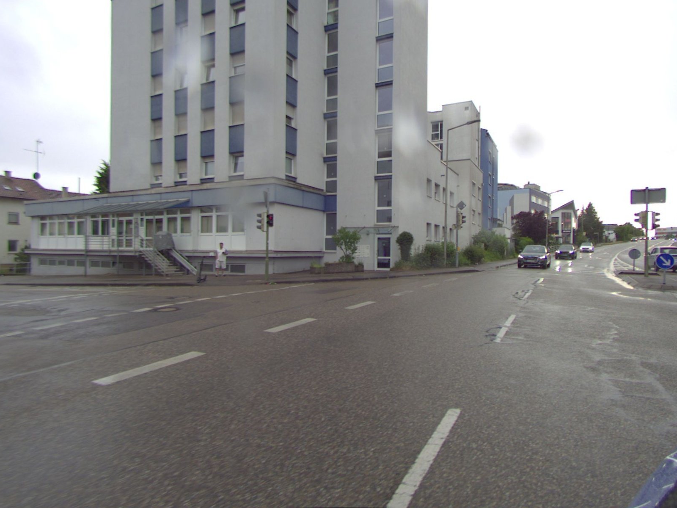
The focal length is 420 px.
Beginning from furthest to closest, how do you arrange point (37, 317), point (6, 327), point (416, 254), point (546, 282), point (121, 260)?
point (121, 260)
point (416, 254)
point (546, 282)
point (37, 317)
point (6, 327)

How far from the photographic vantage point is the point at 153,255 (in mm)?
24417

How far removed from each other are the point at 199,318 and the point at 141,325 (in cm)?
103

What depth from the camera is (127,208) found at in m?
25.0

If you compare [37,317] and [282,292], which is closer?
[37,317]

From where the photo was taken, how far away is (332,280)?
1835cm

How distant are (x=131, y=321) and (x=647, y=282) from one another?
58.7 ft

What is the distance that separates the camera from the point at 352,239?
21.5 meters

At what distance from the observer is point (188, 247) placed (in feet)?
85.1

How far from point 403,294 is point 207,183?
1679 centimetres

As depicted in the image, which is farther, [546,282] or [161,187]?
[161,187]

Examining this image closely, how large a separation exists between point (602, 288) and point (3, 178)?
56.6m

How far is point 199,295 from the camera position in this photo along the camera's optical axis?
12931 mm

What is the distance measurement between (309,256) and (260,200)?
498cm

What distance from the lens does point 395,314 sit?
28.2ft

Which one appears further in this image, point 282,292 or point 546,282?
point 546,282

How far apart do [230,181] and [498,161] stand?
45175 mm

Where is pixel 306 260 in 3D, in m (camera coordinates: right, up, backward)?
(-1.94, -0.39, -25.85)

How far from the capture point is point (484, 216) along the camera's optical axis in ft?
169

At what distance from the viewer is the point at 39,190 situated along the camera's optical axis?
47854mm

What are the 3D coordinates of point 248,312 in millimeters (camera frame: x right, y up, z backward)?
(-1921, -1187, -8969)

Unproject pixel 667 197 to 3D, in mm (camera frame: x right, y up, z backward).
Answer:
(15526, 2588, -19642)

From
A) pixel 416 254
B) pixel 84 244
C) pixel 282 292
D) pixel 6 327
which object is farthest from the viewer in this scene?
pixel 84 244
